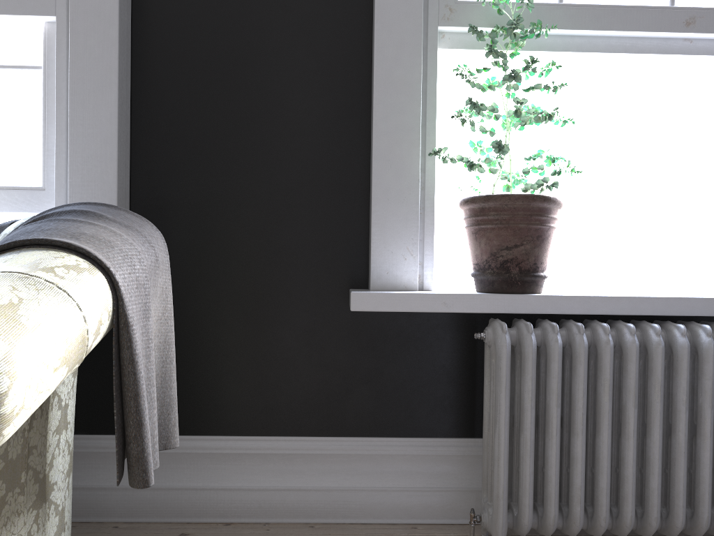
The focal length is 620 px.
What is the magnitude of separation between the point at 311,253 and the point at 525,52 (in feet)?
3.73

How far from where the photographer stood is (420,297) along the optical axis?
2.14 meters

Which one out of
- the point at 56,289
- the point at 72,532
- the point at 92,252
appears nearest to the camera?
the point at 56,289

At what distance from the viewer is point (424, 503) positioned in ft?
7.91

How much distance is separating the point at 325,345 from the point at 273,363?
0.21 m

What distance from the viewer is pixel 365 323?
2435 millimetres

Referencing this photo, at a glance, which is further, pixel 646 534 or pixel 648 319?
pixel 648 319

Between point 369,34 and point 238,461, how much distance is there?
1741 mm

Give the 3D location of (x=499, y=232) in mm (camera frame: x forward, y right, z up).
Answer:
(2139, 493, 165)

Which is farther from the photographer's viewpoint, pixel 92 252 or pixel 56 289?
pixel 92 252

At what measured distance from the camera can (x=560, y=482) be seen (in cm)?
226

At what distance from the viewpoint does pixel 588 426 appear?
7.18 ft

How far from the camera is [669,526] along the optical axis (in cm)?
212

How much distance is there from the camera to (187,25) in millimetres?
2393

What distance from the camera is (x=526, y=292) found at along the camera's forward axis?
2.17 meters

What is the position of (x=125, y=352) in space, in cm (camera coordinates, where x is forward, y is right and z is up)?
(109, -41, -13)

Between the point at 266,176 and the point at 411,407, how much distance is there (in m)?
1.07

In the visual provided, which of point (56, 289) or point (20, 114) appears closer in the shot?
point (56, 289)

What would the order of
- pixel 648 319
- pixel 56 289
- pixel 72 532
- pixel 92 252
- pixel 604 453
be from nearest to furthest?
pixel 56 289 < pixel 92 252 < pixel 604 453 < pixel 72 532 < pixel 648 319

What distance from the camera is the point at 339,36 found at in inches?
94.8

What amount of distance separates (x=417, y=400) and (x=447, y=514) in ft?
1.49

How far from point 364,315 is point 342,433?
0.47 m

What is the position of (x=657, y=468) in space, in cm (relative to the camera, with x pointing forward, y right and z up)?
(208, 101, -63)
